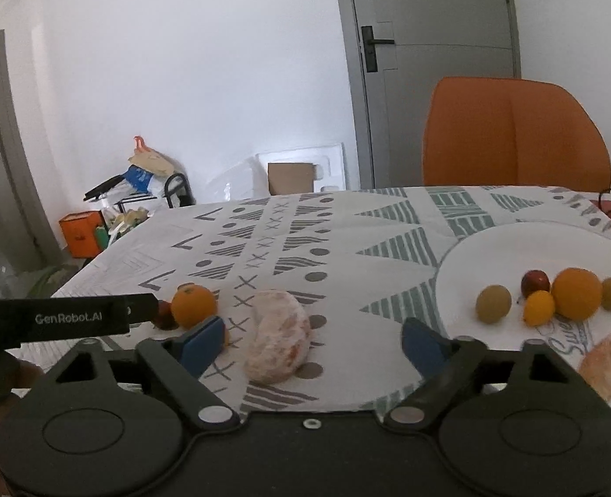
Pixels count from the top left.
how far away is the point at (254,78) from the camera in this shot
In meters, please. Just the number.

1.52

What depth would a depth sensor at the camera report for the point at (145,144) (meters)? Just the number.

1.80

Give me the direct distance from the point at (254,78) to the point at (145,144). In meters, please. Just the number.

0.82

From this vantage point, how far off is the point at (509,161) (meters)? Just the number.

0.61

How much distance separates the camera from the point at (231,15) (meters)? Just the number.

1.35

